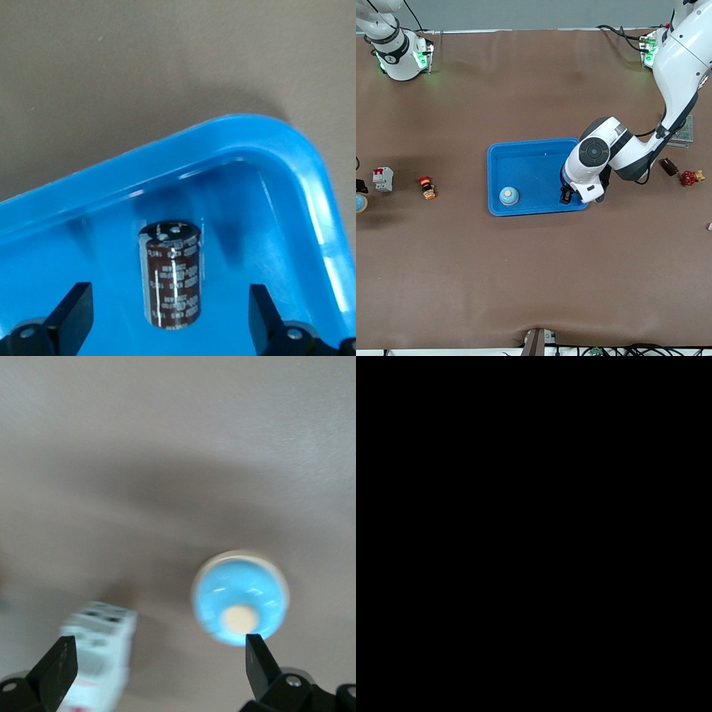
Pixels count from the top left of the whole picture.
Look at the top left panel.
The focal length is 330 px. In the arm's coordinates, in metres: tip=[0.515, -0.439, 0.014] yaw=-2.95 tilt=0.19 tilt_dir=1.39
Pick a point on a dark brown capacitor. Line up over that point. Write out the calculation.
Dark brown capacitor: pixel (170, 275)
Going straight down, the gripper lands at: (170, 306)
Offset right in the picture: about 0.003 m
Offset up in the picture: about 0.025 m
Picture right, in the arm's axes = (cos(yaw), sin(yaw)) = (cos(-2.95), sin(-2.95)) = (-0.982, -0.190)
Picture up, in the arm's axes = (-sin(yaw), cos(yaw)) = (0.190, -0.982)
Move = offset right * picture right + offset up * picture up = 0.003 * (-0.982, -0.190) + 0.025 * (0.190, -0.982) = (0.002, -0.025) m
New position = tip + move = (0.515, -0.439) + (0.002, -0.025) = (0.517, -0.464) m
Distance to move = sqrt(0.002^2 + (-0.025)^2) = 0.025 m
Lined up already (within 0.02 m)? 0.025 >= 0.02, so no
